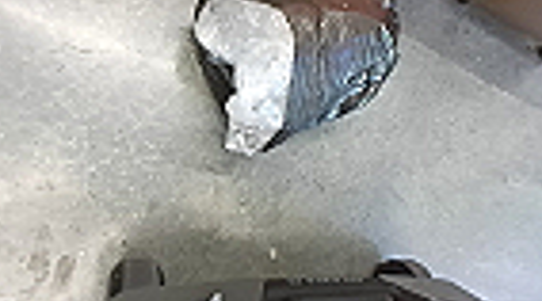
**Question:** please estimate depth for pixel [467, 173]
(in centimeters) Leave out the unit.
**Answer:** 103.2

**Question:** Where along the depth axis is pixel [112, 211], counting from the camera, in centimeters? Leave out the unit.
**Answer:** 60.1

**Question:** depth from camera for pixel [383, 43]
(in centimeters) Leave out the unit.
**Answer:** 56.2

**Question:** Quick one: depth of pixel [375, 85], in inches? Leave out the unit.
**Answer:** 25.7

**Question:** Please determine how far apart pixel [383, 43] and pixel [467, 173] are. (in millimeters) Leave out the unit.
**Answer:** 663

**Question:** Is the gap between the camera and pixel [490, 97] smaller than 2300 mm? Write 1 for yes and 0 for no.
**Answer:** 1

